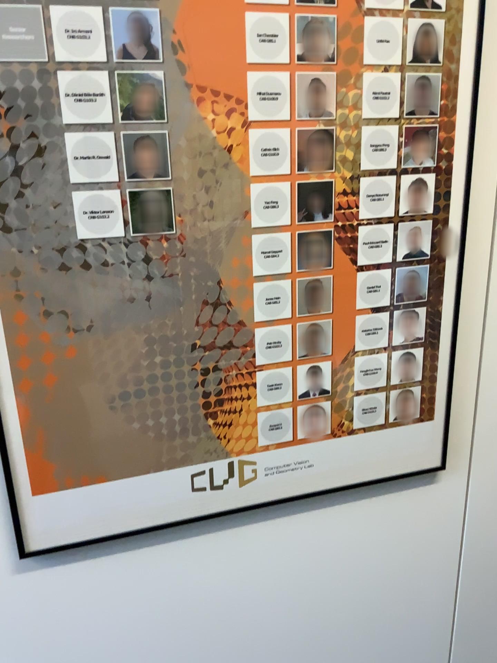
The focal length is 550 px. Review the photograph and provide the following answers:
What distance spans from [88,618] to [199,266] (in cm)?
76

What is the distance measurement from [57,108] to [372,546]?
3.73 ft

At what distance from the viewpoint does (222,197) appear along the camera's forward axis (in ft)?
3.14

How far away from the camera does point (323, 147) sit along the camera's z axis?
3.23 ft

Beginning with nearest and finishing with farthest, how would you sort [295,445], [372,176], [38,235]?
[38,235] < [372,176] < [295,445]

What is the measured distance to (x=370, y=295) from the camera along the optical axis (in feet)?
3.60

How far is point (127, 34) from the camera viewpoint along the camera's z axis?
2.76ft

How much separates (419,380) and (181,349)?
1.74 ft

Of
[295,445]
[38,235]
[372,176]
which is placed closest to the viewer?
[38,235]

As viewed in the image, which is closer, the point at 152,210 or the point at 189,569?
the point at 152,210

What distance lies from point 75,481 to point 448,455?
84 cm

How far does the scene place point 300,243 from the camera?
1.02 m

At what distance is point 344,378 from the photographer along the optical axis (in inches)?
44.4

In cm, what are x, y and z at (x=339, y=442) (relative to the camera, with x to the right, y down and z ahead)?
(19, 25, 117)

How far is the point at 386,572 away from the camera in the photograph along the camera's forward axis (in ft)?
4.41

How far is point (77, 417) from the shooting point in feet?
3.24

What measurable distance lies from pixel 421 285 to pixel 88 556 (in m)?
0.86

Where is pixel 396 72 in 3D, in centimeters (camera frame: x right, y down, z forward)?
(27, -45, 99)

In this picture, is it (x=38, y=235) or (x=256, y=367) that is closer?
(x=38, y=235)

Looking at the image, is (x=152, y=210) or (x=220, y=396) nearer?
(x=152, y=210)

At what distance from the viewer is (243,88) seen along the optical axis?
916 mm

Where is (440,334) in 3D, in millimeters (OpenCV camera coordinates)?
(410, 21, 1175)

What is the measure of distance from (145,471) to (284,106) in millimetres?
714
